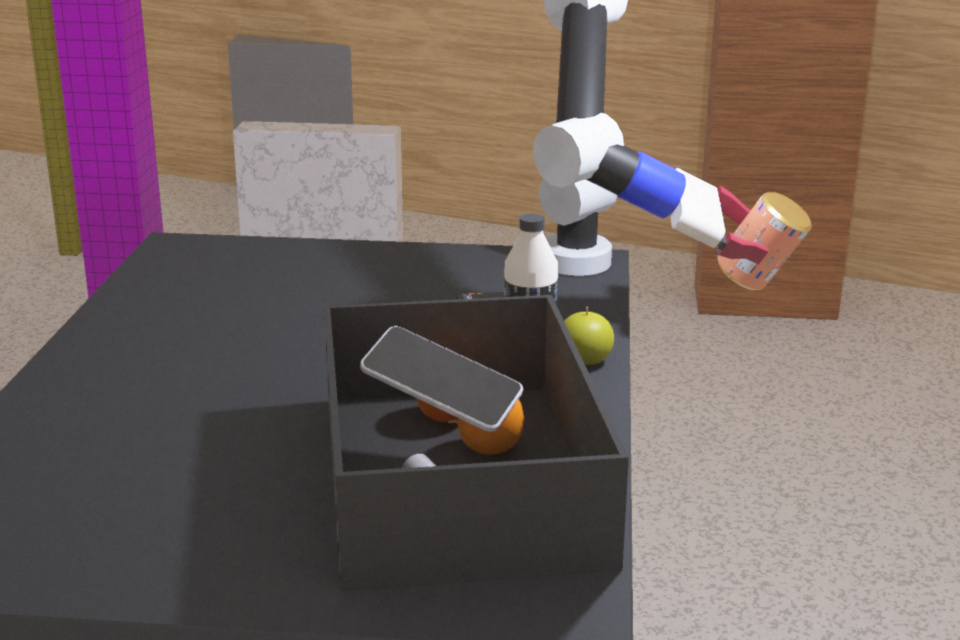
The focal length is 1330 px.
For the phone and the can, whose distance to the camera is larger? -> The can.
